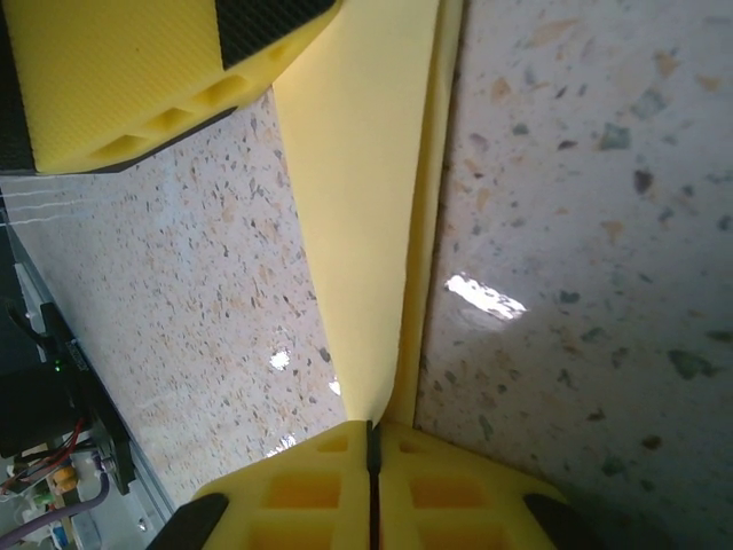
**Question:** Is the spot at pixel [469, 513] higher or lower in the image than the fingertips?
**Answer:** Lower

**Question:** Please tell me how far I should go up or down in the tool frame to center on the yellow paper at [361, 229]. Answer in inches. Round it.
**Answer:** 2 in up

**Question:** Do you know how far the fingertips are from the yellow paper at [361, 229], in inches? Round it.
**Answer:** Approximately 2 in

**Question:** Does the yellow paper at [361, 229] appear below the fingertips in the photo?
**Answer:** No

